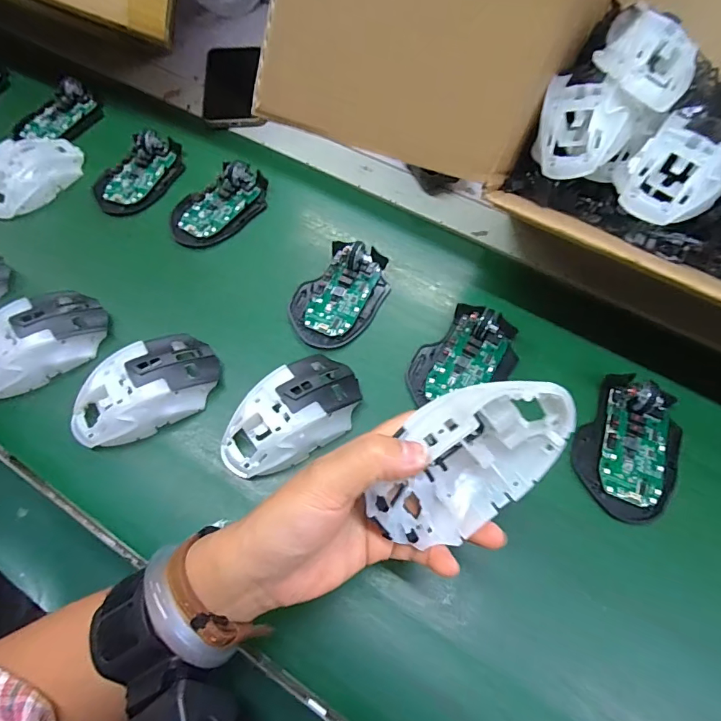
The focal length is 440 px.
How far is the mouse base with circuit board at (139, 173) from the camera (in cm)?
47.2
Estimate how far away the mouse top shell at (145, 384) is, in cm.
34.7
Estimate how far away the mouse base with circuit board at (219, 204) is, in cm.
45.5
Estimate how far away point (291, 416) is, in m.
0.321
